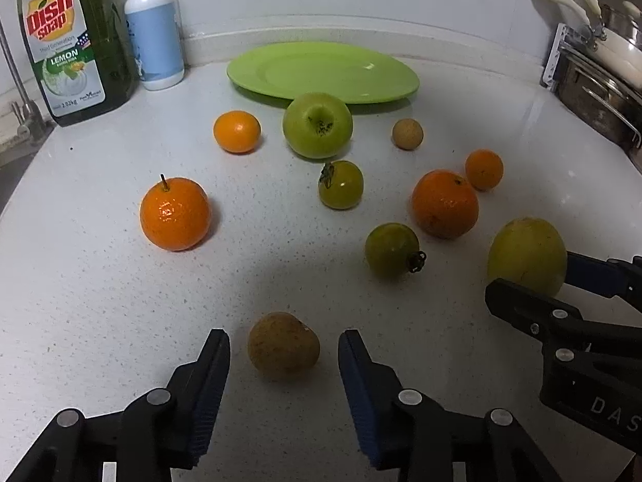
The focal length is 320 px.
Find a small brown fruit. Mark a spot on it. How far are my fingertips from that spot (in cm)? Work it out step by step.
Where the fingertips would meet: pixel (282, 340), depth ≈ 13.1 cm
Small brown fruit: pixel (282, 344), depth ≈ 11.7 cm
Forward = object depth - fingertip depth = 11.7 - 13.1 = -1.4 cm
Right of the fingertips ≈ 0.0 cm
Down from the fingertips ≈ -0.2 cm
Total distance = √(forward² + right² + down²) = √((-1.4)² + 0.0² + (-0.2)²) = 1.4 cm
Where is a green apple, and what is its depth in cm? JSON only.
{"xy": [317, 125], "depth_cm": 19.9}
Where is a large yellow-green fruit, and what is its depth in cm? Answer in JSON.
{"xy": [527, 255], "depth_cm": 12.3}
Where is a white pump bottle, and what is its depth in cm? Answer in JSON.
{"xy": [154, 38], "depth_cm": 28.0}
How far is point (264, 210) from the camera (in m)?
0.196
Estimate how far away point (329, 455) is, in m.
0.111
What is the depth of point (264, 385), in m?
0.131
